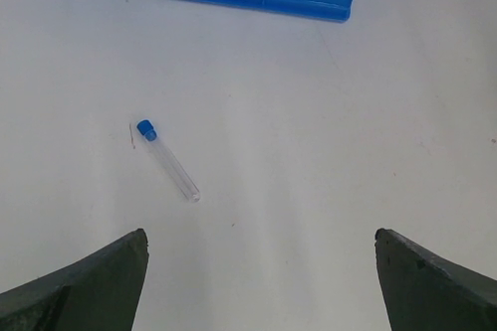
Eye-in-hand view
Prompt: How far forward of the tool tip is the loose blue-capped tube at <169, 161>, along the tool axis? Use a full sentence.
Response: The approach-axis offset between the TCP and the loose blue-capped tube at <169, 161> is 16.3 cm.

Prompt: is the loose blue-capped tube at <169, 161> more right than the gripper fingers
True or false?
Response: false

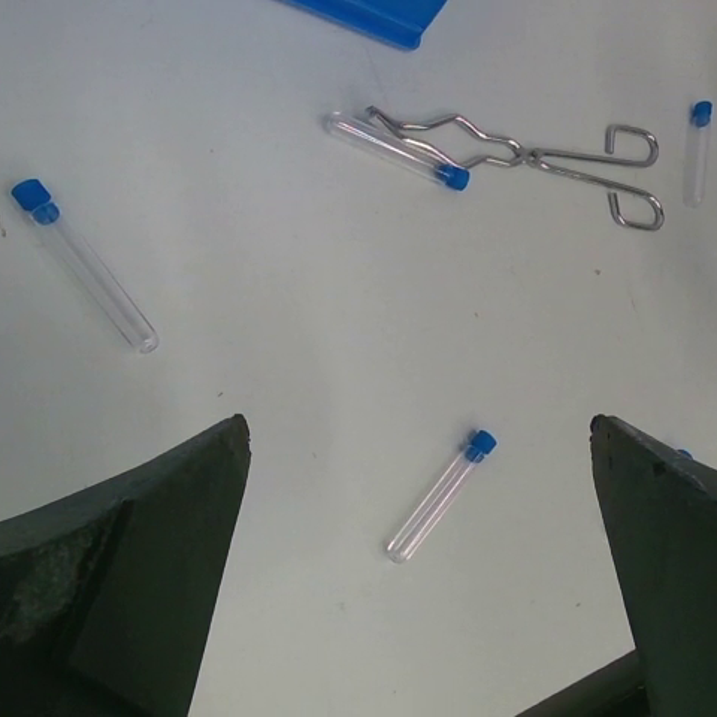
Prompt: How far forward of the tool tip is the tube at <398, 150>, along the tool axis? Use a full sentence.
Response: The approach-axis offset between the TCP and the tube at <398, 150> is 23.0 cm.

Prompt: is the tube at <398, 150> more right than the gripper fingers
True or false?
Response: false

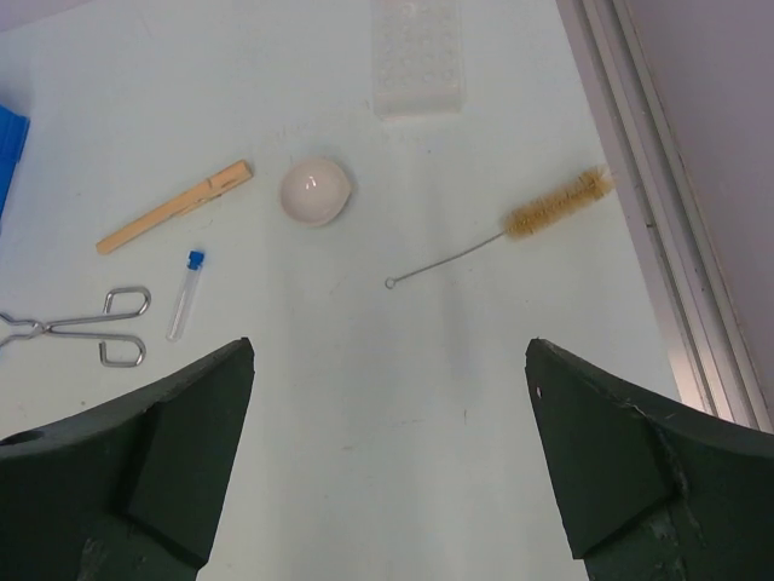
Prompt: How far forward of the tool tip is the metal frame rail at <659, 206>, along the tool axis? Use a full sentence.
Response: The approach-axis offset between the TCP and the metal frame rail at <659, 206> is 22.5 cm.

Prompt: is the metal frame rail at <659, 206> more right than the gripper fingers
True or false?
Response: true

